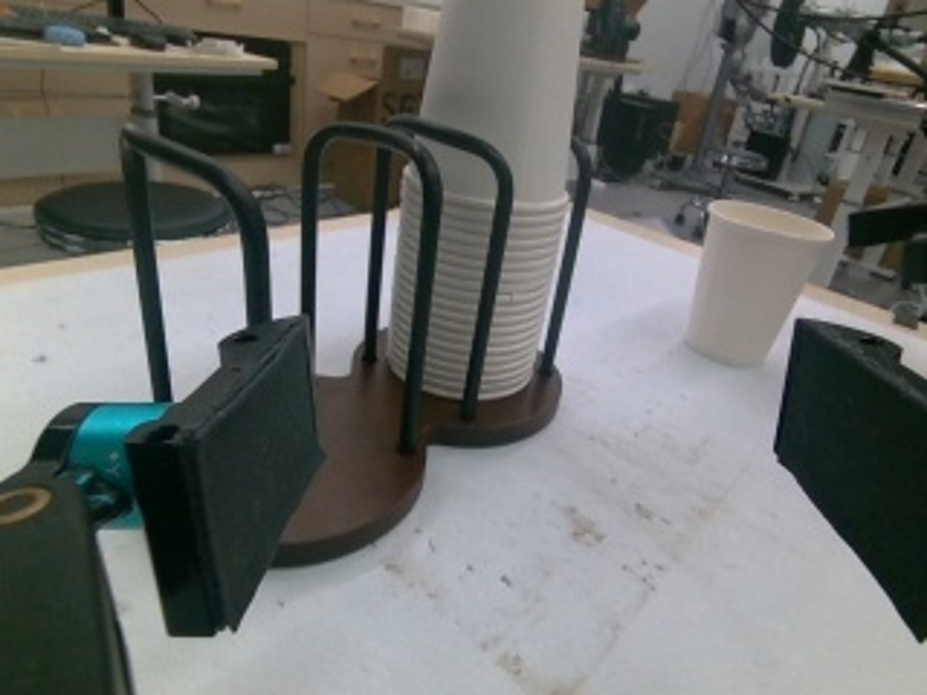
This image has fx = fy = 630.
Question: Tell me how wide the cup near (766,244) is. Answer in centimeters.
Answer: 5.9 centimetres

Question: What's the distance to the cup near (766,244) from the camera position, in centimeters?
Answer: 35.8 centimetres

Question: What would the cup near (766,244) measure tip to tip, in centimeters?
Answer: 10.7 centimetres

